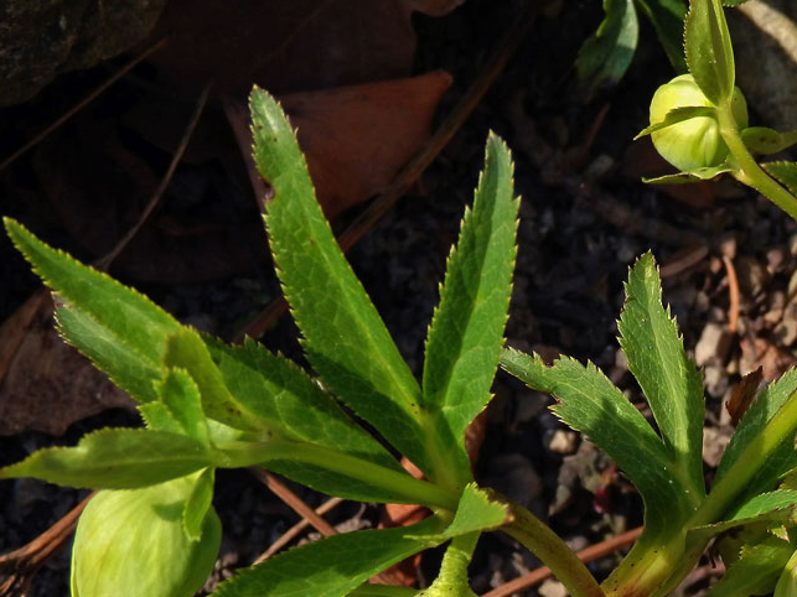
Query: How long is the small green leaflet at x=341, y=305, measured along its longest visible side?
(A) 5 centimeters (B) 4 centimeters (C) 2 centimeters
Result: (A)
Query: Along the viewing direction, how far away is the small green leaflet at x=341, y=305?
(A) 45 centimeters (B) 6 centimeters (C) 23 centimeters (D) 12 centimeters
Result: (C)
